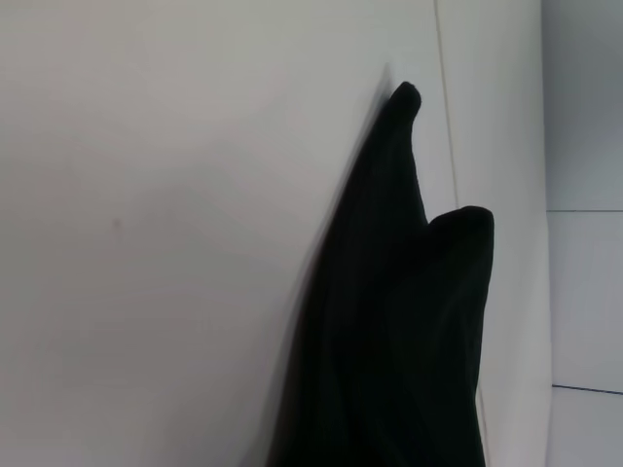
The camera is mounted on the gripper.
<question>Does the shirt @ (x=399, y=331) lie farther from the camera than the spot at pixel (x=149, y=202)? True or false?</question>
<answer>True</answer>
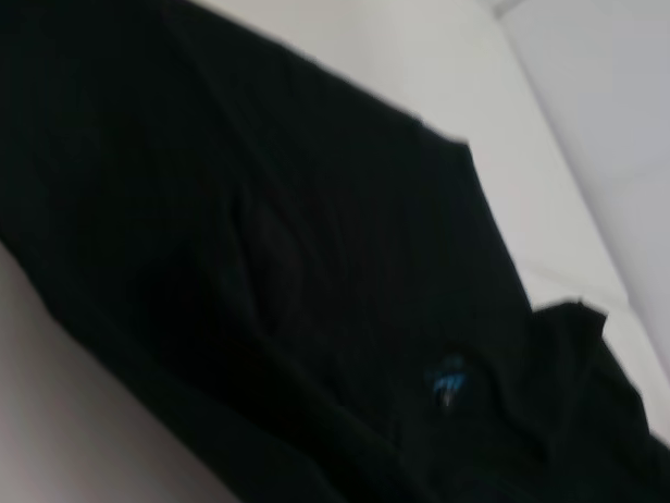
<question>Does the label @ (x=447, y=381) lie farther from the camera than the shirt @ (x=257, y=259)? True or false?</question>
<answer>True</answer>
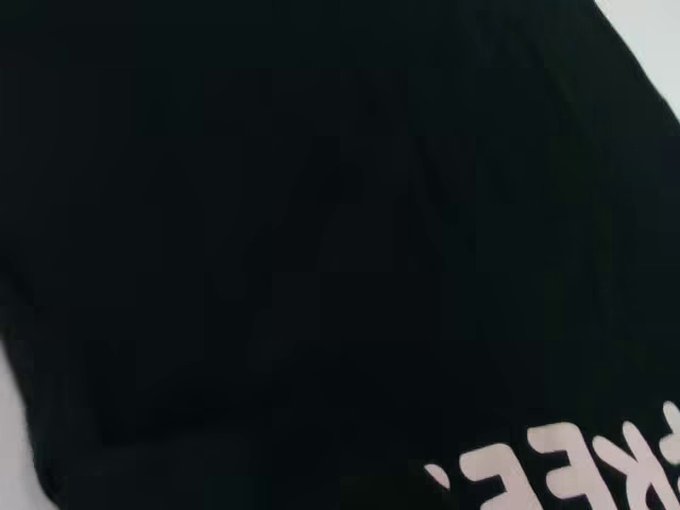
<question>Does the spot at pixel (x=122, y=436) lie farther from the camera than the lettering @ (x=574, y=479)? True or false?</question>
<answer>False</answer>
